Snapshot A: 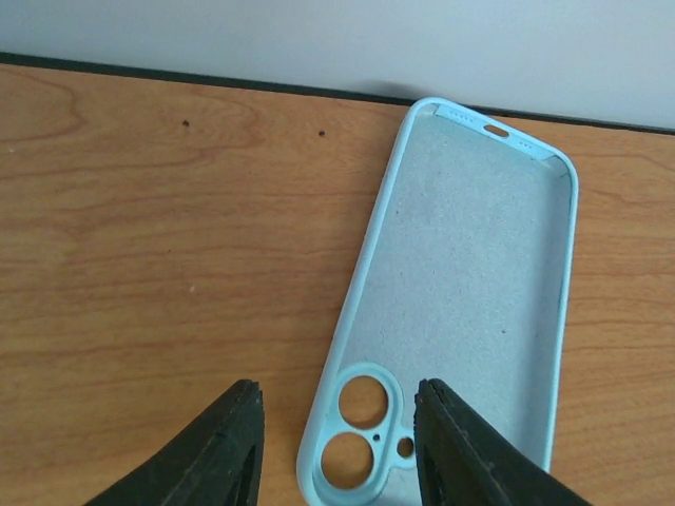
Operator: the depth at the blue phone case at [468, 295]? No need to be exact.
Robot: roughly 147 millimeters
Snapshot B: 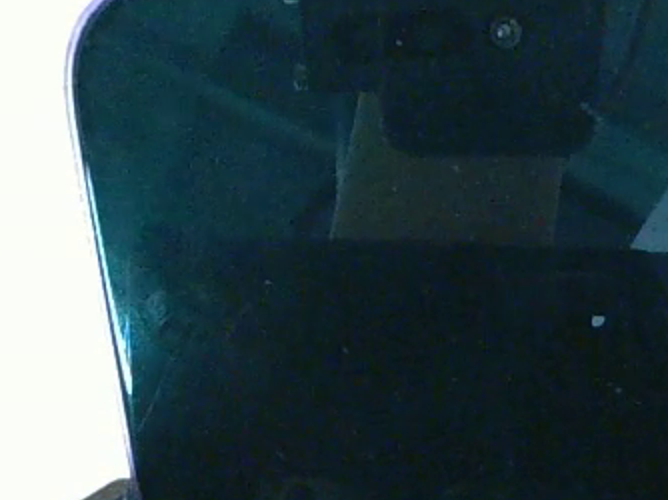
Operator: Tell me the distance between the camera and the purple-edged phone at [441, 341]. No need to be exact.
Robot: roughly 82 millimeters
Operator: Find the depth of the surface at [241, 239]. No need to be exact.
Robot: roughly 85 millimeters
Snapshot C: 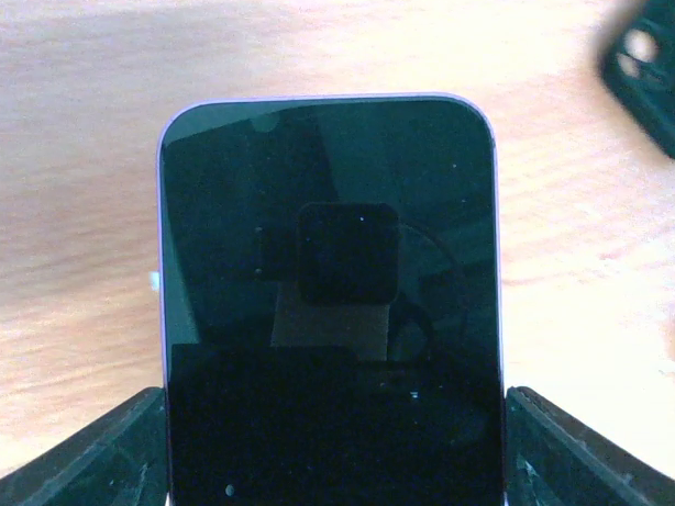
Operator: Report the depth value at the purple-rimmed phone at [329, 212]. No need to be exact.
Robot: roughly 86 millimeters
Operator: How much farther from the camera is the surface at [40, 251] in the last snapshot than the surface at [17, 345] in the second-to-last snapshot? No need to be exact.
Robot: 31 millimeters
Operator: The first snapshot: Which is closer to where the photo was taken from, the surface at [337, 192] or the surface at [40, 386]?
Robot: the surface at [40, 386]
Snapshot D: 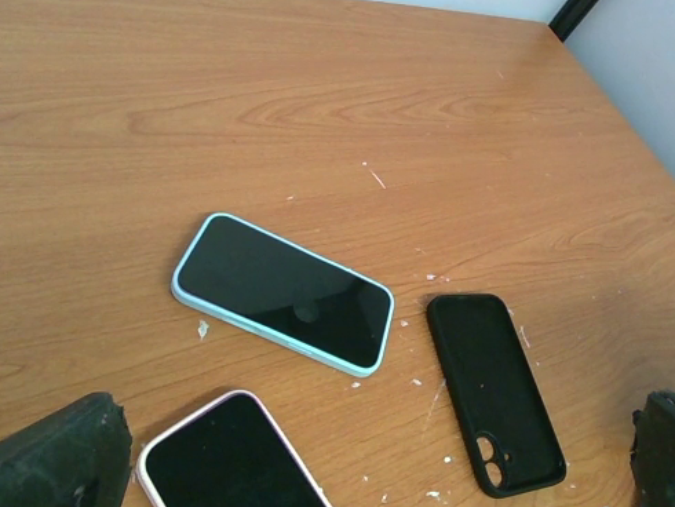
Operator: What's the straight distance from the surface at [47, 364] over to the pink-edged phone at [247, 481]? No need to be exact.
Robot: roughly 129 millimeters
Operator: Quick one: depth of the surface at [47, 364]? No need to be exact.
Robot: roughly 312 millimeters
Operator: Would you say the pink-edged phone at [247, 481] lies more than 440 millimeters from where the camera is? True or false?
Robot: false
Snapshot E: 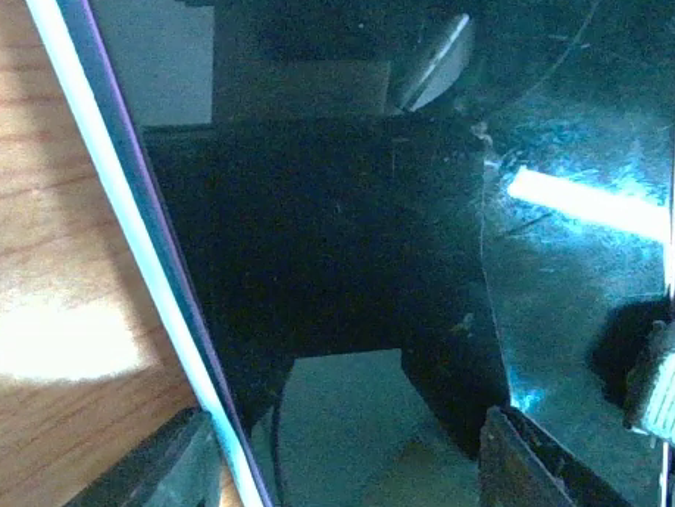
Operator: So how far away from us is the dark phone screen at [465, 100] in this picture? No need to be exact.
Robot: roughly 75 millimeters
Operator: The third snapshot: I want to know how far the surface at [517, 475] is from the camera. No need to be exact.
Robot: roughly 83 millimeters
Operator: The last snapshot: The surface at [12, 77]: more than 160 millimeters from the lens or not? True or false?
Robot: false
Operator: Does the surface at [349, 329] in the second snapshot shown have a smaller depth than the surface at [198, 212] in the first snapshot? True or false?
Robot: true
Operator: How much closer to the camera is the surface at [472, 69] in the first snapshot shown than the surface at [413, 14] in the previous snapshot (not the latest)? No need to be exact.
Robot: 516 millimeters
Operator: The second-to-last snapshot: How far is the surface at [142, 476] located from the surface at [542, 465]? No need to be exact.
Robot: roughly 271 millimeters
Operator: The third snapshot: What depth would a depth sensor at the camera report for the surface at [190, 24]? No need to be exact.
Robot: roughly 170 millimeters
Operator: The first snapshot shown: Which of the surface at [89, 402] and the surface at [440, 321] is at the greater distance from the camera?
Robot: the surface at [440, 321]
